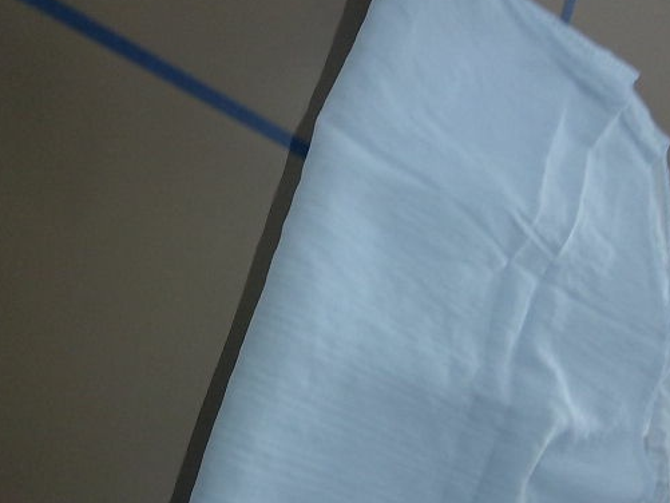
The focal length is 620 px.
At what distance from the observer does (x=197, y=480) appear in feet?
1.016

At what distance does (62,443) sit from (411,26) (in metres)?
0.316

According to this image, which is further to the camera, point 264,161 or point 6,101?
point 264,161

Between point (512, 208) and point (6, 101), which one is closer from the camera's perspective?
point (6, 101)

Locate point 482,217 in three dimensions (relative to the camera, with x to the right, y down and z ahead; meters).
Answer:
(0.098, -0.023, 0.421)

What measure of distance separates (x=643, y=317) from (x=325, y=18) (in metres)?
0.340

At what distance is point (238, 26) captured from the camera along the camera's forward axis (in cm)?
34.3

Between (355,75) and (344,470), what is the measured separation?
9.18 inches

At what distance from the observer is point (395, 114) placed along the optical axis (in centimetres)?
39.2

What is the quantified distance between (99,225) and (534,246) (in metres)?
0.294

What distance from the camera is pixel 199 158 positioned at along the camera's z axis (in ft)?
1.065

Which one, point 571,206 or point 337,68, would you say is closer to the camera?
point 337,68

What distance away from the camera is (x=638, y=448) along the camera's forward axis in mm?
485

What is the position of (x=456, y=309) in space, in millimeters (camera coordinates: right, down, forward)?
(79, 38, 407)

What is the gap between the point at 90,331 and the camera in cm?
29.0

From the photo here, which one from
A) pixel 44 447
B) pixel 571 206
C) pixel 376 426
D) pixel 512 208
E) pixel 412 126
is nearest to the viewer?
pixel 44 447

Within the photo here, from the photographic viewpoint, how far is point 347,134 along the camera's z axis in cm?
37.2

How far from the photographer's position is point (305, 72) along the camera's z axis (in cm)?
36.3

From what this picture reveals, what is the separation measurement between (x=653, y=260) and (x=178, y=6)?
412 millimetres

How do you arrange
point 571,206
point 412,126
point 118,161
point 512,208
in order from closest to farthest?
point 118,161
point 412,126
point 512,208
point 571,206

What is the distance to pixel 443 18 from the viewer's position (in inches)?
16.47

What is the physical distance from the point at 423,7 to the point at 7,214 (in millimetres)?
283

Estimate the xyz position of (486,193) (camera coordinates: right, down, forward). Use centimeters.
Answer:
(10.2, -3.9, 42.5)
